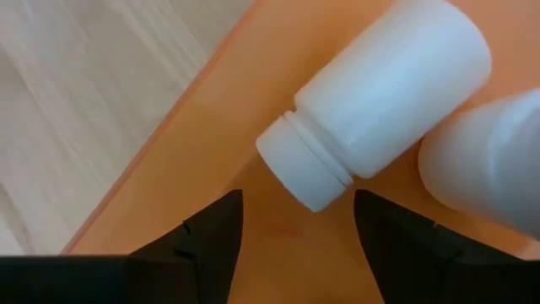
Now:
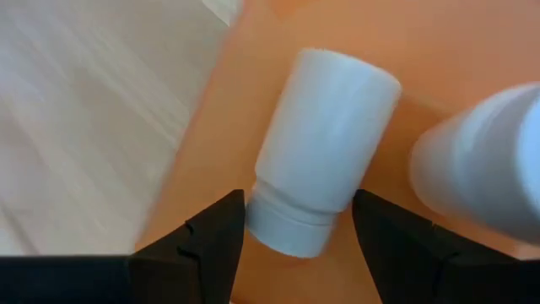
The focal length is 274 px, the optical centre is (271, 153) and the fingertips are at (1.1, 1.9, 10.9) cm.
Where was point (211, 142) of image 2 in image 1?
[224, 89]
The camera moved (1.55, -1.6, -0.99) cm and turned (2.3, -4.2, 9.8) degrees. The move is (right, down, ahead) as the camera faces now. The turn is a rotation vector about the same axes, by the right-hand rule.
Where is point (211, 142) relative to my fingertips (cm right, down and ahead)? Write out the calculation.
Same point in image 1: (224, 89)
Lens distortion: small
Corrected for the turn = (224, 89) rotated by (-2.3, 4.2, -9.8) degrees = (236, 108)
Shift in y = 108 - 142 = -34 px
Pixels from centre = 108 - 153 = -45 px
Depth = (focal length * move down - pixels from centre * move ahead) / shift = (274 * (-1.6) - (-45) * (-0.99)) / (-34) = (-438.4 - 44.55) / (-34) = -482.95 / (-34) = 14.2 cm
Right of the camera = (x - centre x) * depth / focal length = (211 - 271) * 14.2 / 274 = -3.1 cm
Down from the camera = (y - centre y) * depth / focal length = (142 - 153) * 14.2 / 274 = -0.6 cm
Offset = (right, down, depth) - fingertips = (-3.1, -0.6, 14.2) - (1.1, 1.9, 10.9) = (-4.2, -2.5, 3.3) cm
Between the fingers? no
